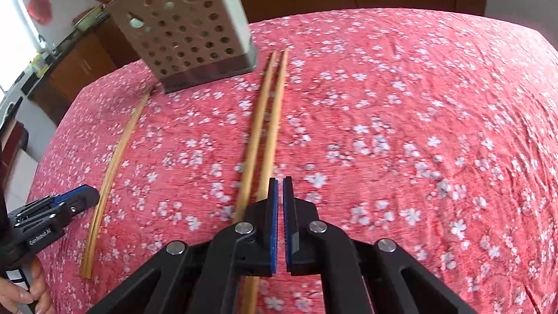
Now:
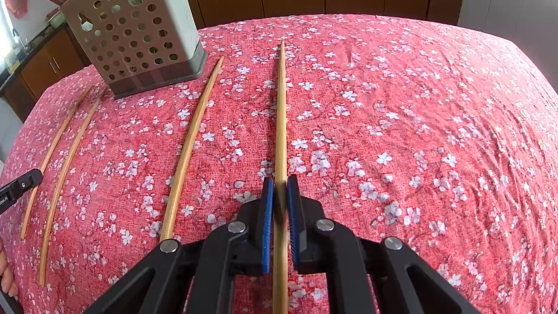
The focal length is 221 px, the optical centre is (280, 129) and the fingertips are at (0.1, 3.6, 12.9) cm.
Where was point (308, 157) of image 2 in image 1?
[370, 140]
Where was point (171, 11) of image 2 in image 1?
[226, 7]
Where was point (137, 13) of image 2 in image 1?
[192, 9]
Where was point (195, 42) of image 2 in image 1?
[248, 37]
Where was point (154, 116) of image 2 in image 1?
[213, 108]
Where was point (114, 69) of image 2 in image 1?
[167, 64]
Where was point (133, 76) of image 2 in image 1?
[186, 71]
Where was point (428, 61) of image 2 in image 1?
[464, 53]
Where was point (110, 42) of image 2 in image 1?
[162, 38]
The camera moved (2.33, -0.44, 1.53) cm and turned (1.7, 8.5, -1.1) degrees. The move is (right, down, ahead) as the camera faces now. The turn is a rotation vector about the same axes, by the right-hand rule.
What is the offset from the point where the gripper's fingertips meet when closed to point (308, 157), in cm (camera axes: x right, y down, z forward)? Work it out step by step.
In image 1: (370, 140)
Lens distortion: too large to triangulate
Depth by eye: about 14.2 cm
Right of the camera = (x - centre x) * depth / focal length = (308 - 280) * 14.2 / 221 = 1.8 cm
Down from the camera = (y - centre y) * depth / focal length = (157 - 129) * 14.2 / 221 = 1.8 cm
Offset = (right, down, depth) - fingertips = (1.8, 1.8, 14.2) - (0.1, 3.6, 12.9) = (1.7, -1.8, 1.3) cm
Between the fingers? no
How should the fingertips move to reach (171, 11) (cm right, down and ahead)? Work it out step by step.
In image 1: (226, 7)
Lens distortion: too large to triangulate
Depth by eye: about 15.6 cm
Right of the camera: about -9.5 cm
Down from the camera: about -10.3 cm
Offset = (right, down, depth) - fingertips = (-9.5, -10.3, 15.6) - (0.1, 3.6, 12.9) = (-9.6, -13.9, 2.7) cm
Between the fingers? no
